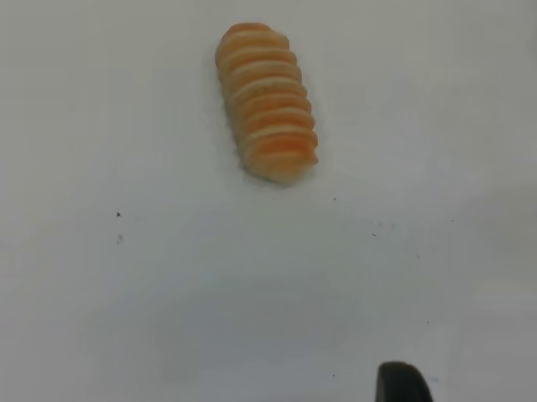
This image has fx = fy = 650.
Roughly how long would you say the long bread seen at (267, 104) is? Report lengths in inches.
5.0
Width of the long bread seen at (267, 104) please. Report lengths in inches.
2.4
